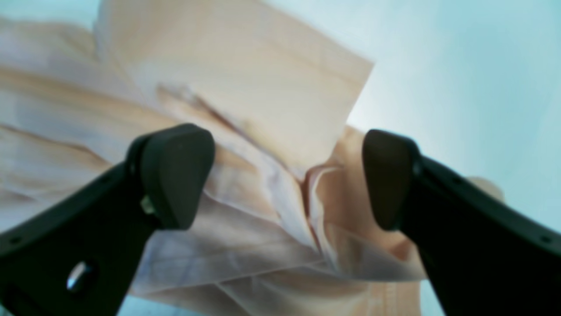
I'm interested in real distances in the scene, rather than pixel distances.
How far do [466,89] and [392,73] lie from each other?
0.060 meters

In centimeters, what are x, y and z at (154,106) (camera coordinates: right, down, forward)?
(-7.0, -2.9, 13.3)

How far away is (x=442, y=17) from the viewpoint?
0.183 meters

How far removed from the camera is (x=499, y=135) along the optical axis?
191 mm

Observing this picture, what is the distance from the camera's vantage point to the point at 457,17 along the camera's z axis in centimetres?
18.3

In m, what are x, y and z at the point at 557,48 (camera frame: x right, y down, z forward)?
(0.218, -0.086, 0.184)

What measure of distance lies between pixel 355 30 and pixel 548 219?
0.738 ft

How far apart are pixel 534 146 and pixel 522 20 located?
0.327 ft

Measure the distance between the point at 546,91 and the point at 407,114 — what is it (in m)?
0.113

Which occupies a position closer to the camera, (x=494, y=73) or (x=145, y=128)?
(x=145, y=128)

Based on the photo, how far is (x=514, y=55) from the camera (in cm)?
18.5

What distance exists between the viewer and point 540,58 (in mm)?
185

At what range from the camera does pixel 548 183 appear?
0.195 meters

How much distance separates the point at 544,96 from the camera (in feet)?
0.616

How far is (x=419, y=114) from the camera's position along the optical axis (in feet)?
0.622

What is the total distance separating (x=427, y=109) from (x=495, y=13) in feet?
0.292

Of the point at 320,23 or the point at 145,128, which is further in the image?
the point at 320,23

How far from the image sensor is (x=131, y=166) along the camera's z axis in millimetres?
67

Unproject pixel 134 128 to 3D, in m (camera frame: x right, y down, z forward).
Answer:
(-0.081, -0.016, 0.132)

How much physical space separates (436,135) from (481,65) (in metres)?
0.064

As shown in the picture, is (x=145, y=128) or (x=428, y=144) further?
(x=428, y=144)
